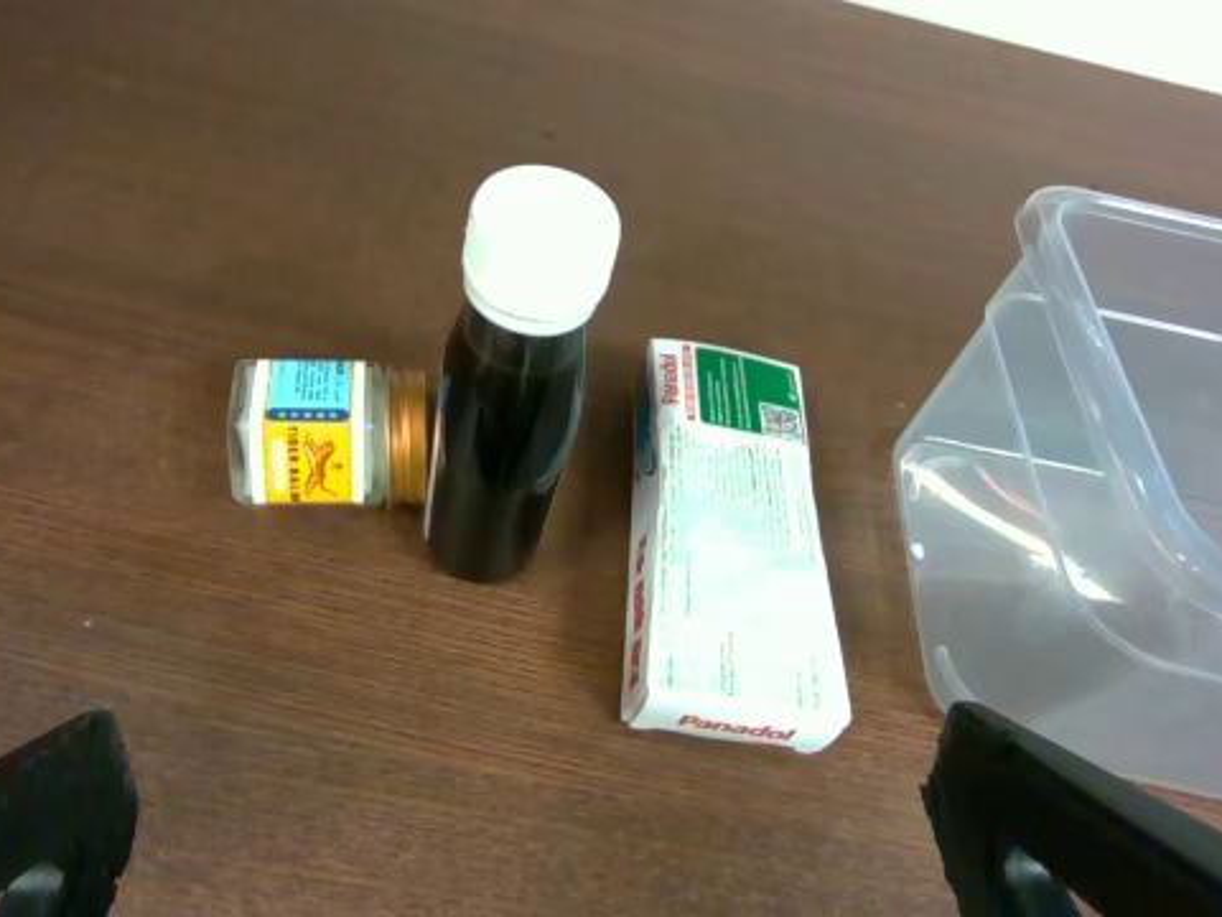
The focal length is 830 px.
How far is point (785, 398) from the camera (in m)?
0.26
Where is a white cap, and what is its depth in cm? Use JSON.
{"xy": [540, 248], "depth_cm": 15.9}
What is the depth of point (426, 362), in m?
0.28
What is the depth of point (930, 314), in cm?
34.8
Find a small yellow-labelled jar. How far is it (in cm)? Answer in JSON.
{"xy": [327, 436], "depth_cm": 21.1}
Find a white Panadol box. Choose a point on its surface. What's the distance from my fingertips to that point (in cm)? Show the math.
Where the fingertips would meet: pixel (531, 753), depth ≈ 9.5 cm
White Panadol box: pixel (726, 541), depth ≈ 22.4 cm
Ahead = object depth − fingertip depth = 22.4 − 9.5 = 12.9 cm
Right of the fingertips ≈ 5.2 cm
Down from the fingertips ≈ -1.2 cm
Distance = √(ahead² + right² + down²) = √(12.9² + 5.2² + (-1.2)²) = 14.0 cm
